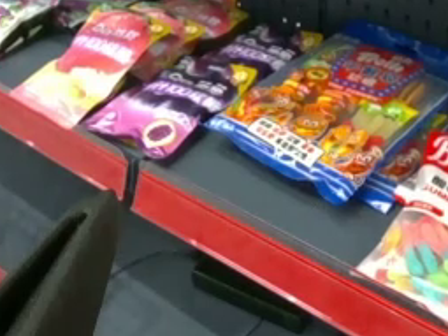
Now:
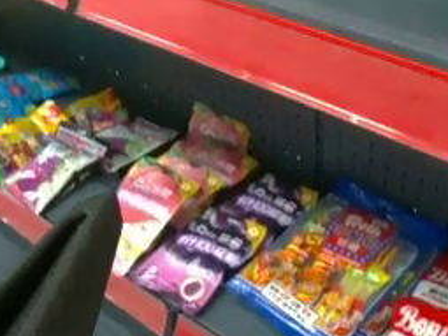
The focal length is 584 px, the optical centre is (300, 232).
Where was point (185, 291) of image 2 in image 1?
[149, 136]
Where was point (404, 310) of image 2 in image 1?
[439, 142]
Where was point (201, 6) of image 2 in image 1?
out of view
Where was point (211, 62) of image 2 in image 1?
out of view
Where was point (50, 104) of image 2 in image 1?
out of view
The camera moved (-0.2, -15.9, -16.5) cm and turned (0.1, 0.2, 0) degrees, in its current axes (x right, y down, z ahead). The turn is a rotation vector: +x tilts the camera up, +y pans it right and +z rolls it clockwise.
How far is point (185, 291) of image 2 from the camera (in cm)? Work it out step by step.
Match in image 1: (149, 136)
Lens distortion: small
With the camera's turn undone = (149, 136) rotated by (-0.1, -0.2, 0) degrees = (147, 137)
Disparity in y = 137 - 291 = -154 px
Pixels from centre = 137 - 232 = -95 px
Depth = (focal length * move down - pixels from centre * move ahead) / disparity = (584 * (-15.9) - (-95) * (-16.5)) / (-154) = (-9285.6 - 1567.5) / (-154) = -10853.1 / (-154) = 70.5 cm
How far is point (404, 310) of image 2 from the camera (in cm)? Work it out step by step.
Match in image 1: (439, 142)
Lens distortion: small
With the camera's turn undone = (439, 142) rotated by (-0.1, -0.2, 0) degrees = (437, 143)
Disparity in y = 143 - 310 = -167 px
Pixels from centre = 143 - 232 = -89 px
Depth = (focal length * move down - pixels from centre * move ahead) / disparity = (584 * (-15.9) - (-89) * (-16.5)) / (-167) = (-9285.6 - 1468.5) / (-167) = -10754.1 / (-167) = 64.4 cm
